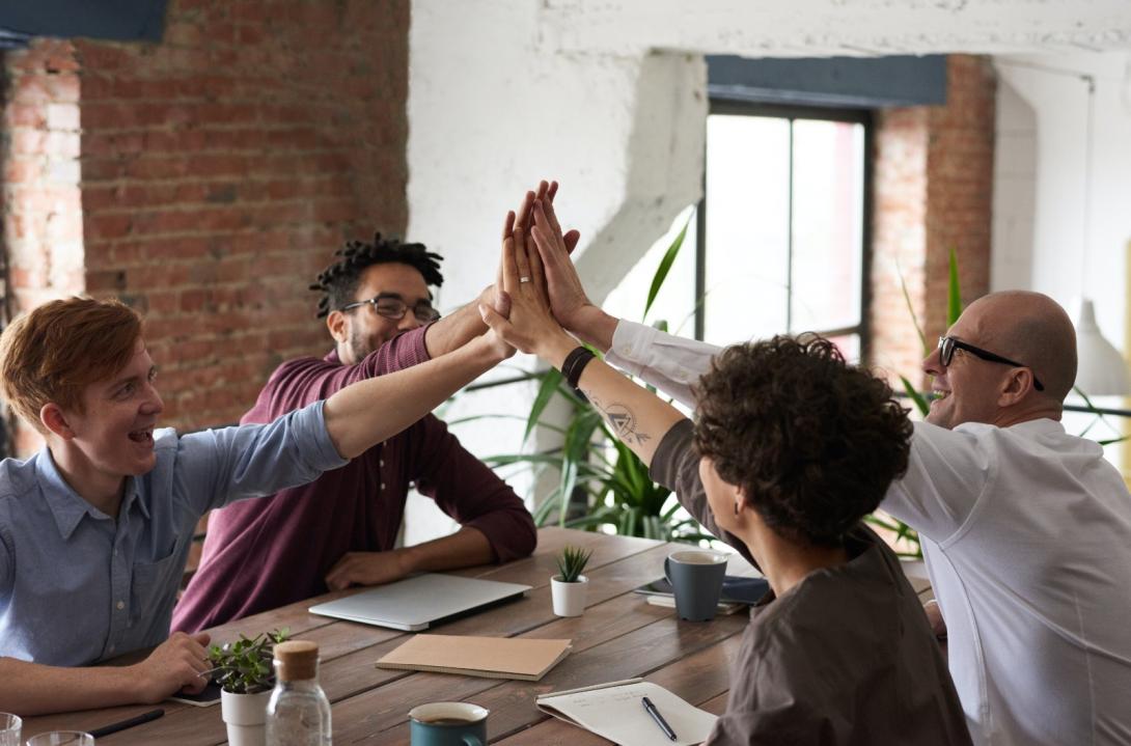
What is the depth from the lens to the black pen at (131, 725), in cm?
176.1
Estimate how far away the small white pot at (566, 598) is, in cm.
226.4
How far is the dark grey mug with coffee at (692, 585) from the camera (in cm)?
224.8
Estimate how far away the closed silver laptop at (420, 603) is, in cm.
230.3
